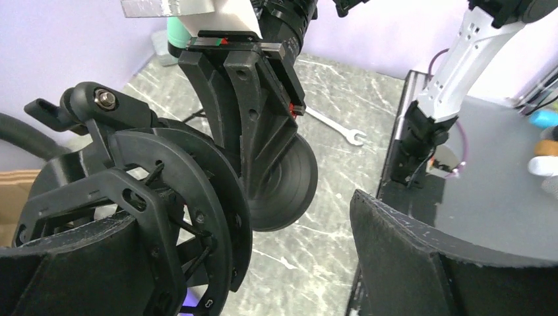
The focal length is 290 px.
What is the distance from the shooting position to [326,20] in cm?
80.5

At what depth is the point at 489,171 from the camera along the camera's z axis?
635mm

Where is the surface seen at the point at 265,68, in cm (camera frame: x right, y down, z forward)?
(-0.9, -6.1, 19.7)

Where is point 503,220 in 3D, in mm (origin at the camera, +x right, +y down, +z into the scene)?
(455, 127, 571)

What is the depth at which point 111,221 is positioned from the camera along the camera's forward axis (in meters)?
0.095

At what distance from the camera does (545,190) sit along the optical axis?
1.991 feet

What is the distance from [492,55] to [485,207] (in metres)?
0.324

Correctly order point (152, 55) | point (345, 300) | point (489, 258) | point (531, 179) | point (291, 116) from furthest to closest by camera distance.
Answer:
point (152, 55), point (531, 179), point (345, 300), point (291, 116), point (489, 258)

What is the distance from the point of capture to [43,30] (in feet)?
1.837

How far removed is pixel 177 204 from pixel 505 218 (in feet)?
2.245

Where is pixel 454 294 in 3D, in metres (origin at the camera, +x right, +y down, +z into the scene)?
(0.038, 0.029, 0.061)

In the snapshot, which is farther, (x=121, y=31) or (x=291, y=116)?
(x=121, y=31)

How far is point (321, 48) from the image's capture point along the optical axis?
0.881 meters

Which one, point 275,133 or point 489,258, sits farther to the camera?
point 275,133

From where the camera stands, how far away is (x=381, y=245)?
102 millimetres

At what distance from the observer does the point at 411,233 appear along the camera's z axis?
0.284 ft

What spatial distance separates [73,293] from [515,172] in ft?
2.666

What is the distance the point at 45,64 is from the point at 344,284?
0.737 meters

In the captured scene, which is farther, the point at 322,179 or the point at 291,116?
the point at 322,179

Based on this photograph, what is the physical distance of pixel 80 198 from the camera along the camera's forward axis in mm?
115

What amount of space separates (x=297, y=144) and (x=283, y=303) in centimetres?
33.7

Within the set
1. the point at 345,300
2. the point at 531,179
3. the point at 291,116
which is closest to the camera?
the point at 291,116

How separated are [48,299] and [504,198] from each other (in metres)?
0.757
